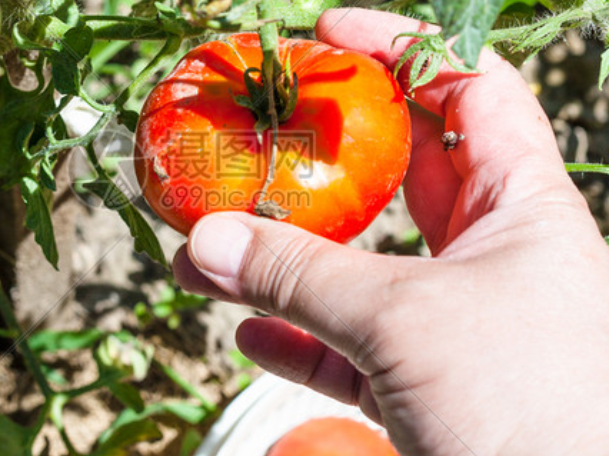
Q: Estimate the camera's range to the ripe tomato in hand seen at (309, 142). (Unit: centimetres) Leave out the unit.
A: 40.1
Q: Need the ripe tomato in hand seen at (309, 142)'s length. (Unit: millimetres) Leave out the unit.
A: 92
